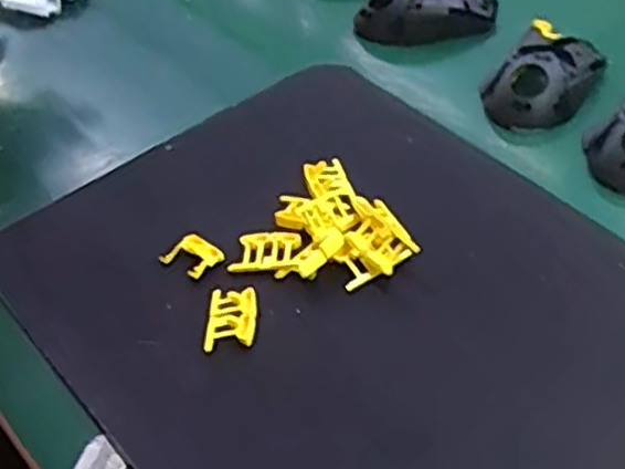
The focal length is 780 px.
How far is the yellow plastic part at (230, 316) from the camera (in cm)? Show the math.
Endpoints: (247, 287), (247, 348)
Physical size ≈ 3.4 cm
Size in pixels = 348 − 287 = 61 px
Distance from the camera = focal length × physical size ÷ size in pixels = 780 × 3.4 ÷ 61 = 43.5 cm
